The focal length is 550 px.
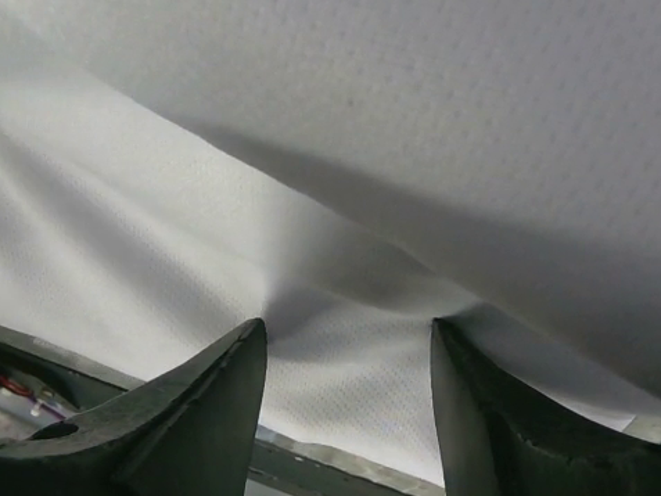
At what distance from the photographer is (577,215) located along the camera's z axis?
0.264 feet

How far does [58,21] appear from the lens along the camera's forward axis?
0.087 m

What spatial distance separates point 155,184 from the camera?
0.411 ft

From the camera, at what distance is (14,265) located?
0.525 feet

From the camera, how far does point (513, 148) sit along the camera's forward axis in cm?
7.8

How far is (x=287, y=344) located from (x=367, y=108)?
90mm

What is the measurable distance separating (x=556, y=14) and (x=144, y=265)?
0.116 metres

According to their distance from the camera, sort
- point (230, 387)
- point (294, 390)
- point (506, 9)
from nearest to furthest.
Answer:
point (506, 9) → point (230, 387) → point (294, 390)

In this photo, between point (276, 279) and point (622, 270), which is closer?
point (622, 270)

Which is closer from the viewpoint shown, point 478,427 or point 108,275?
point 478,427

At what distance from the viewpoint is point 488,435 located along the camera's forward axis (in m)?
0.075

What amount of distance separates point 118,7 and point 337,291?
0.246ft

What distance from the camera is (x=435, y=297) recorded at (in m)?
0.122

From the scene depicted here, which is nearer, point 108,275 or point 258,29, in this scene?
point 258,29

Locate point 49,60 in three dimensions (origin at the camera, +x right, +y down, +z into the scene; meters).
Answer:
(-0.055, -0.037, 0.111)

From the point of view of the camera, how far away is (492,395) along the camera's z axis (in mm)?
89

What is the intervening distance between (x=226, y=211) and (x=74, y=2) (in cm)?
5.0

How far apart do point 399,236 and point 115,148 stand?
6.9 cm

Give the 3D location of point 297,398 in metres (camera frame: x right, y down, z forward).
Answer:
(-0.010, 0.047, 0.169)

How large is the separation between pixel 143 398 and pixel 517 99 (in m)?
0.076

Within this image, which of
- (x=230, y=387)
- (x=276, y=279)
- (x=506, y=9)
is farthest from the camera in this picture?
(x=276, y=279)

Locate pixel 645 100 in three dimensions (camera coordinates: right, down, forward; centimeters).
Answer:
(4.2, -2.0, 7.0)

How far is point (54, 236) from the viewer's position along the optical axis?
0.150 metres
